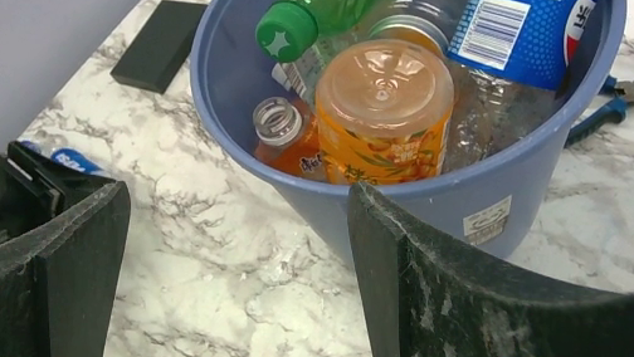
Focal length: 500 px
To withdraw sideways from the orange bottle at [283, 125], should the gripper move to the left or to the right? Left.
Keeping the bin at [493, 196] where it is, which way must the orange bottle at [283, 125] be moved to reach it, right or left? Right.
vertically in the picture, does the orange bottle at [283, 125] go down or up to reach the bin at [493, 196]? Down.
